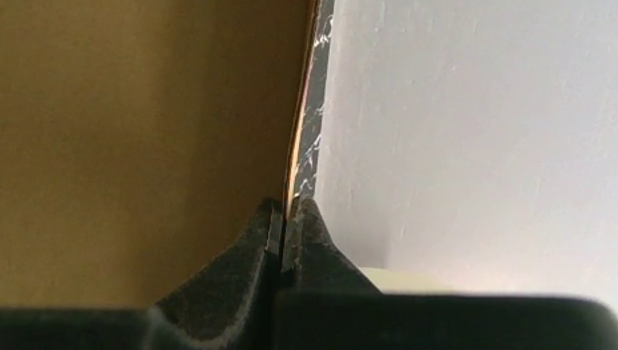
What depth would a depth sensor at the camera report for the spot at [497, 187] in centimeters? Round it.
Answer:
62 cm.
what is distance of the spot at [262, 63] to the camera
(in centimeters) Round it.
Answer:
15 cm.
In terms of distance to the camera, which is greater: the spot at [447, 39] or the spot at [84, 202]?
Answer:
The spot at [447, 39].
The spot at [479, 151]: less than 100 cm from camera? (Y/N)
Answer:
Y.
depth of the spot at [403, 43]
(in centimeters) Round it.
Answer:
60 cm.
Depth to the spot at [526, 160], please. (in centimeters) Round it.
Answer:
60 cm.
